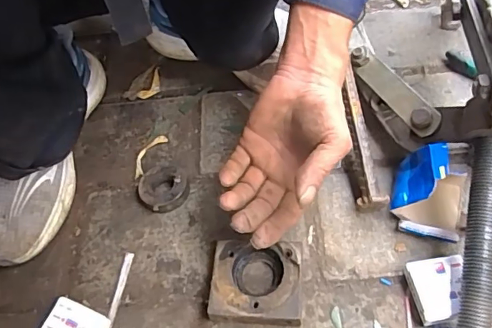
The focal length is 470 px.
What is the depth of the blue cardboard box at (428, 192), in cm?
44.6
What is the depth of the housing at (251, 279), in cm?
42.0
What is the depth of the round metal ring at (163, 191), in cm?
49.4
